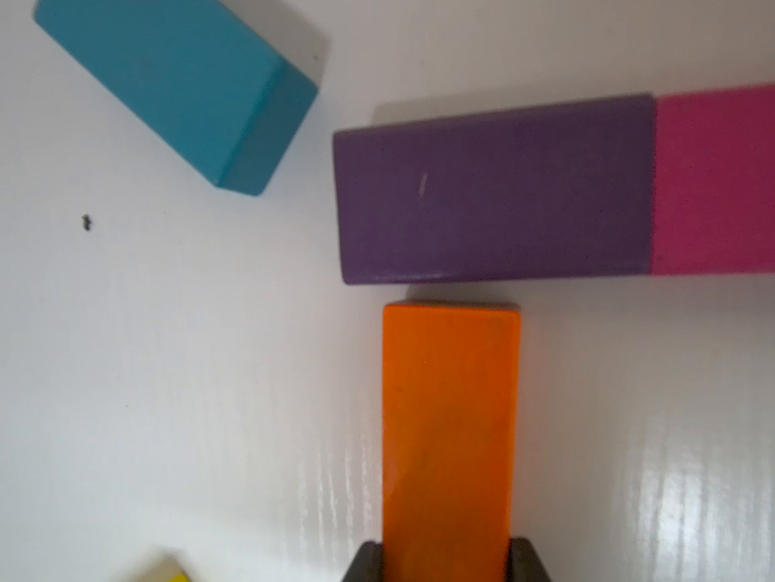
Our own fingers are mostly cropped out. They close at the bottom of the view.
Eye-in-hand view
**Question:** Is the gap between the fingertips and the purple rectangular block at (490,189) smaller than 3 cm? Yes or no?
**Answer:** No.

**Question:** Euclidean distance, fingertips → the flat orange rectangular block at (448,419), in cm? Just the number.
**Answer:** 3.8

